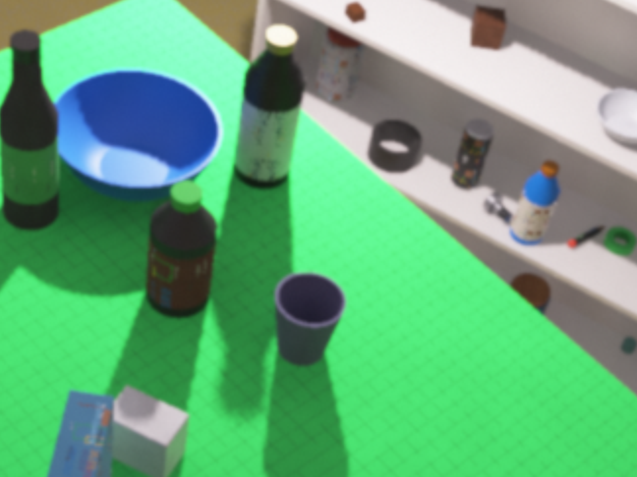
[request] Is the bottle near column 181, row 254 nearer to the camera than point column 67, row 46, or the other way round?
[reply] the bottle near column 181, row 254
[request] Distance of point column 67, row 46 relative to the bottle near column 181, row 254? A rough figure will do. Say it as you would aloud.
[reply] forty-five centimetres
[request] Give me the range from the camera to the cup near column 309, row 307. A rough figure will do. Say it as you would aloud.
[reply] one hundred forty-two centimetres
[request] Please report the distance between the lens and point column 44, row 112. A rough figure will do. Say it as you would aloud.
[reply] one hundred thirty-eight centimetres
